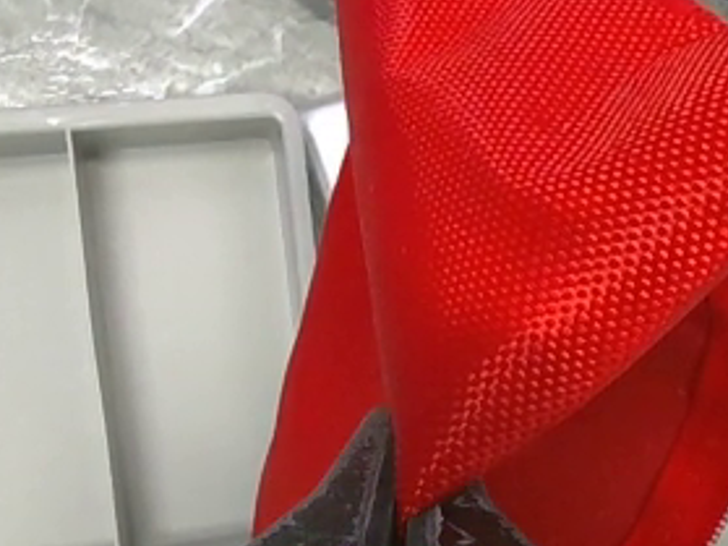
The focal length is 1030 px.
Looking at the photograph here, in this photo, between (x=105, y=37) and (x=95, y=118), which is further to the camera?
(x=105, y=37)

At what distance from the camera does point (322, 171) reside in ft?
1.151

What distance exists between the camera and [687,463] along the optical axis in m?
0.191

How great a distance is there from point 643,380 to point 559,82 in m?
0.086

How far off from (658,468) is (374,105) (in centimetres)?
10.2

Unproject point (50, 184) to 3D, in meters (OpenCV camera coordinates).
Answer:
(-0.104, -0.029, 0.356)

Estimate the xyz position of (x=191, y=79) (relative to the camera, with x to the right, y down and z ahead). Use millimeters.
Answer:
(-59, -67, 367)

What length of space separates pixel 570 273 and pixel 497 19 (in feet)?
0.146

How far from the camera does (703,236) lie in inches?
3.81

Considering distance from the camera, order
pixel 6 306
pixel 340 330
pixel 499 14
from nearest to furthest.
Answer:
pixel 499 14, pixel 340 330, pixel 6 306

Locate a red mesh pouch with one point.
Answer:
[544,205]

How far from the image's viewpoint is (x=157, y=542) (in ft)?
1.157

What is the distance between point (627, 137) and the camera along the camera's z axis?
0.339 feet

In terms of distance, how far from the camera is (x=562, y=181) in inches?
4.14

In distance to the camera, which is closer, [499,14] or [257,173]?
[499,14]

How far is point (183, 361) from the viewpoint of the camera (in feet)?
1.176

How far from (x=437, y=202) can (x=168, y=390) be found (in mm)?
257

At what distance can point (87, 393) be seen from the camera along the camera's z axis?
1.158 feet
